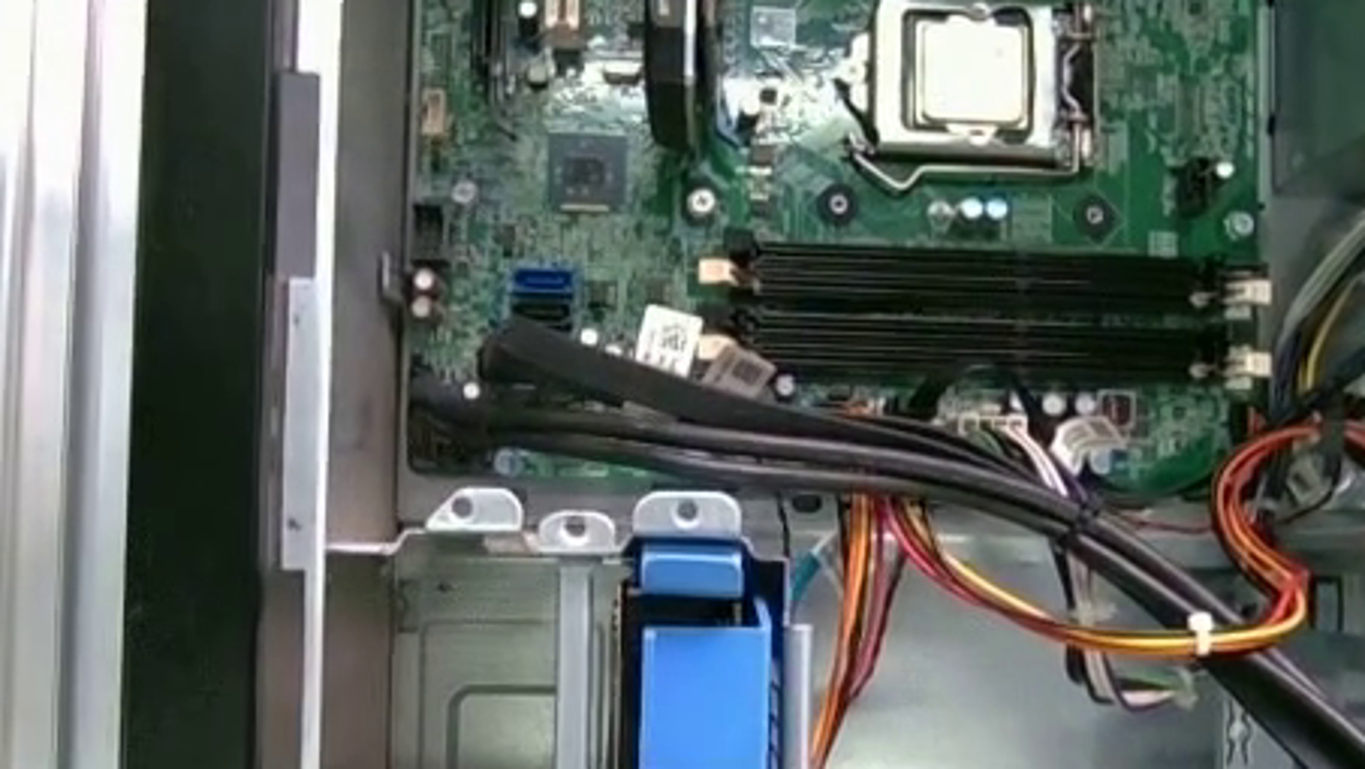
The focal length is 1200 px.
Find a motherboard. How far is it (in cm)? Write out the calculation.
Position in the image: (830, 94)
Opposite edges: (415, 129), (1259, 136)
Apparent span = √((1259 - 415)² + (136 - 129)²) = 844 px
True span ≈ 24.5 cm
Distance = focal length × true span / apparent span = 1200 × 24.5 / 844 = 34.8 cm
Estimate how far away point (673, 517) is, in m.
0.193
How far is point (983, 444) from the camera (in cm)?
28.5
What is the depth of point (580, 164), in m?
0.336
